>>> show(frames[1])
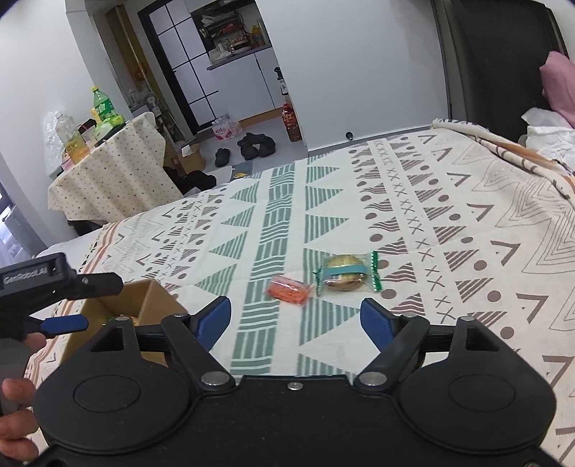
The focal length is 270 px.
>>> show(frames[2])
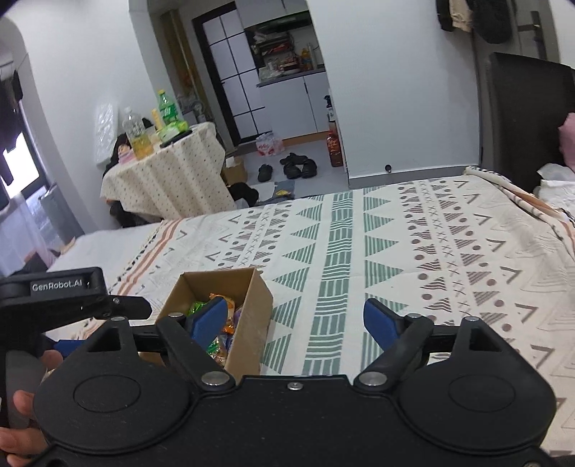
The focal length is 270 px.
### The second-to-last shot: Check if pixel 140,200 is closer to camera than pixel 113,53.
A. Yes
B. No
A.

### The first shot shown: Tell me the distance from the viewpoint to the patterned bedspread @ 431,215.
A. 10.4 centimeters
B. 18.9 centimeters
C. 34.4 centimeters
C.

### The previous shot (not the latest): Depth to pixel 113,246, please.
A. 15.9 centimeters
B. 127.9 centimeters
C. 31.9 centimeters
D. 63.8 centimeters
D.

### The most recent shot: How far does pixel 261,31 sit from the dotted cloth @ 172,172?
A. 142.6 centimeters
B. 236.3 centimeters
B.

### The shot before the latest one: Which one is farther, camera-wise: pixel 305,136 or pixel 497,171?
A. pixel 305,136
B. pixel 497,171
A.

